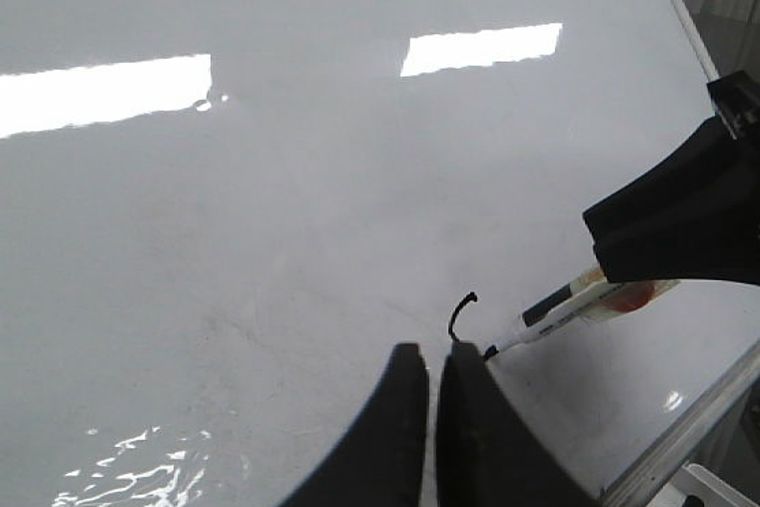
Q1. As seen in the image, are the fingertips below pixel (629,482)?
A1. No.

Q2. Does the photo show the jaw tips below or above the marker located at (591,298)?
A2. In the photo, the jaw tips are below the marker located at (591,298).

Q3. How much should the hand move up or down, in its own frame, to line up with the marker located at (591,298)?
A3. The gripper should go 3.2 in down.

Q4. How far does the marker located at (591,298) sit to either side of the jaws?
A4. About 2.9 in to the right.

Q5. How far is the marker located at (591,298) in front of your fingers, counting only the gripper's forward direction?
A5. 7.1 in along the approach axis.

